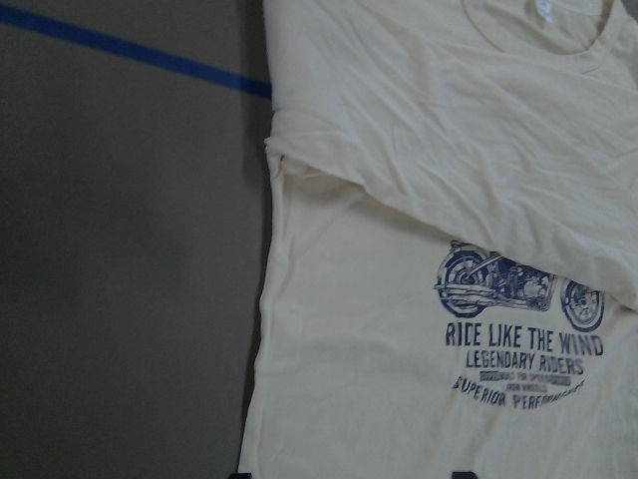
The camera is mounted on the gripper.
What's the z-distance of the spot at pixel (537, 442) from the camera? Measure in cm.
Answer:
Approx. 35.2 centimeters
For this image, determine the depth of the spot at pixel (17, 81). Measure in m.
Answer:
Approx. 0.236 meters
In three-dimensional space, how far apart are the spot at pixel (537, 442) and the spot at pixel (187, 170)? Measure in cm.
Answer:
Approx. 32.1 centimeters
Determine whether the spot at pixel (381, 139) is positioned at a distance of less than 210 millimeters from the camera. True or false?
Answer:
False
